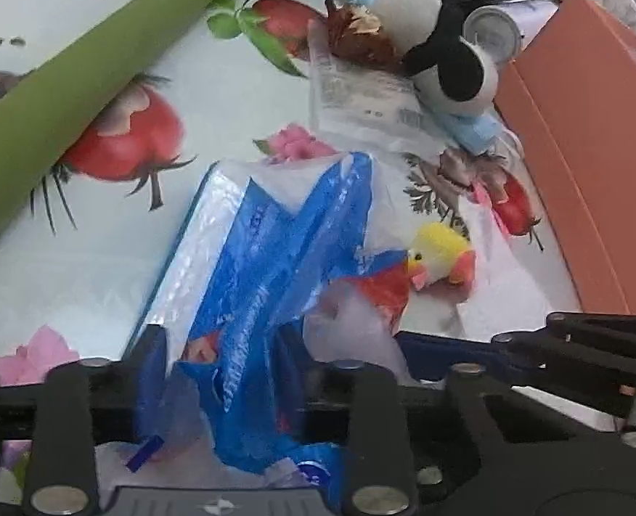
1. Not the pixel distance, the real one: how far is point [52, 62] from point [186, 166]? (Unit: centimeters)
~7.6 centimeters
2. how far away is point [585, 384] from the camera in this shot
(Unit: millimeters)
Estimated at 175 millimeters.
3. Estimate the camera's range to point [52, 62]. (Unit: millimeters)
Its depth is about 197 millimeters.
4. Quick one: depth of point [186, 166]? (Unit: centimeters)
About 23.7 centimeters from the camera.
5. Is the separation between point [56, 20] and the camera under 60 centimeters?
Yes
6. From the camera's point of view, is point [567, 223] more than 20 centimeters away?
Yes
